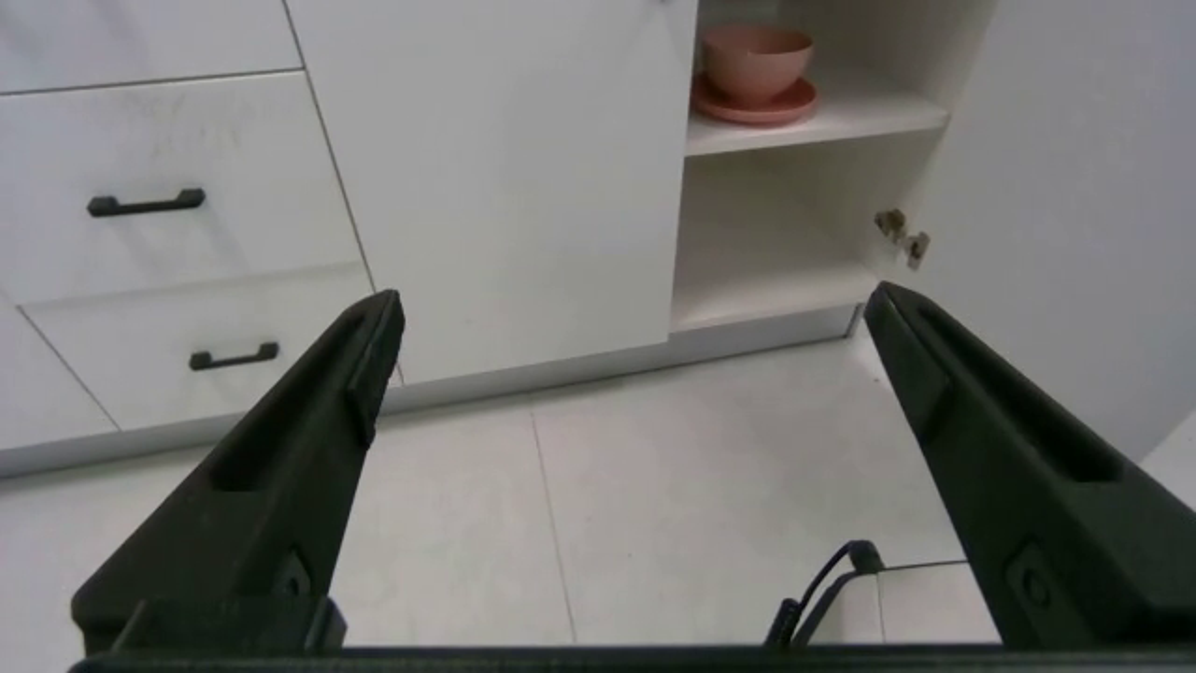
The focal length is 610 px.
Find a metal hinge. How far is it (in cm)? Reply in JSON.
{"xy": [890, 221], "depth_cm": 91.3}
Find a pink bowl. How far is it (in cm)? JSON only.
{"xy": [754, 57], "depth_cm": 73.7}
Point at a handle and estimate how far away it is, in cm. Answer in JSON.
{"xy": [105, 206], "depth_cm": 59.3}
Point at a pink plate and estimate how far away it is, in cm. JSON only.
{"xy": [791, 109], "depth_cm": 76.0}
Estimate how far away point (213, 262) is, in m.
0.667
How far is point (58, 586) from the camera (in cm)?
73.0
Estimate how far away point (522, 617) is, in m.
0.704
